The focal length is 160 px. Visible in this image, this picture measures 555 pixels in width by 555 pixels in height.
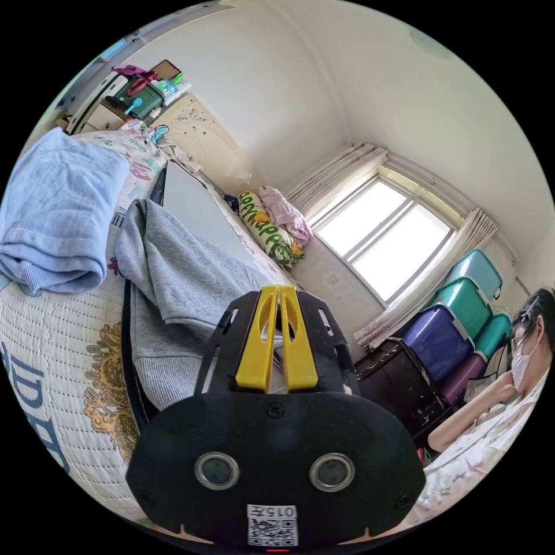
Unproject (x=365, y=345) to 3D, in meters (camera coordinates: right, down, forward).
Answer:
(0.849, 0.630, 1.424)

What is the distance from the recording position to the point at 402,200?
2.09 metres

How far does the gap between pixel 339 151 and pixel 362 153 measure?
0.53 meters

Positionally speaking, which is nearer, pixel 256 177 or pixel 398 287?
pixel 398 287

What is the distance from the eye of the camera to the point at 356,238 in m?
2.28

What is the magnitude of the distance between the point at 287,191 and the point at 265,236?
4.905 ft

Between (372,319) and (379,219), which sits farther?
(379,219)

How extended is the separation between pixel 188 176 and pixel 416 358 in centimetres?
219.1

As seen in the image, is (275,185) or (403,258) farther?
(275,185)

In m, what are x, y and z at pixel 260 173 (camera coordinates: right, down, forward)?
(-0.340, -1.846, 2.359)

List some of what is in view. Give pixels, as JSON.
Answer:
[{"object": "bed", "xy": [52, 358]}, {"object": "blue garment", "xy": [58, 214]}]

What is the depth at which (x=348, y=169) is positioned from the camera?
2.22 meters

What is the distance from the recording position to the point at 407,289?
1714 millimetres

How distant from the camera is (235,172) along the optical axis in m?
2.13

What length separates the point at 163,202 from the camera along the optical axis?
421 mm

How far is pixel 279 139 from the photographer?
204.0 cm

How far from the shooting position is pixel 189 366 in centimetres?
16.2

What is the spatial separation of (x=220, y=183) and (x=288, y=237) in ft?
4.79
